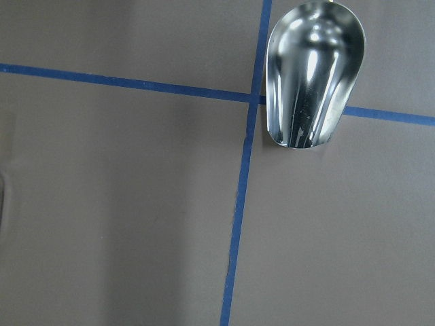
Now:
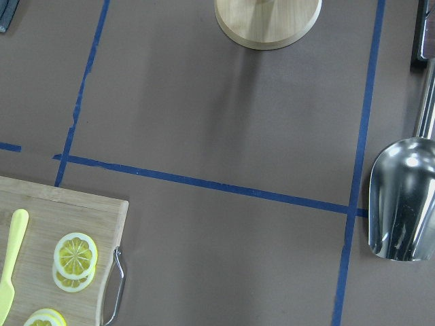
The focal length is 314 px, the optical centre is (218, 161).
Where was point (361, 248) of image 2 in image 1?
[263, 138]
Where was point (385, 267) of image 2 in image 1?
[288, 156]
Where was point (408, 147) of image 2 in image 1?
[311, 17]
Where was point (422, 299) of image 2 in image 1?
[325, 187]
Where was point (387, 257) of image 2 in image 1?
[289, 145]
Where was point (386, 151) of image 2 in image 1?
[284, 21]
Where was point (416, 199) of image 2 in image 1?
[318, 79]
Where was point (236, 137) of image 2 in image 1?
[121, 20]
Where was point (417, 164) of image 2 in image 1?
[320, 37]
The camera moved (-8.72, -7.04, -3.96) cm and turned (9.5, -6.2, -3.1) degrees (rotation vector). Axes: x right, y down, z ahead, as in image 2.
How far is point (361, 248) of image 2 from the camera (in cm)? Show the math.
Same point in image 1: (263, 138)
Lens distortion: small
With the camera's turn undone = (263, 138) rotated by (-9.5, 6.2, 3.1) degrees = (298, 194)
Parallax in x = 298 - 361 = -63 px
Pixels from centre = 298 - 218 = 80 px
Depth = (focal length × move right - pixels from centre × move ahead) / parallax = (314 × (-8.72) - 80 × (-3.96)) / (-63) = (-2738.08 - (-316.8)) / (-63) = -2421.28 / (-63) = 38.4 cm
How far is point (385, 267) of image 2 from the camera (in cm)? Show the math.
Same point in image 1: (288, 156)
Lens distortion: small
With the camera's turn undone = (288, 156) rotated by (-9.5, 6.2, 3.1) degrees = (325, 214)
Parallax in x = 325 - 385 = -60 px
Pixels from centre = 325 - 218 = 107 px
Depth = (focal length × move right - pixels from centre × move ahead) / parallax = (314 × (-8.72) - 107 × (-3.96)) / (-60) = (-2738.08 - (-423.72)) / (-60) = -2314.36 / (-60) = 38.6 cm
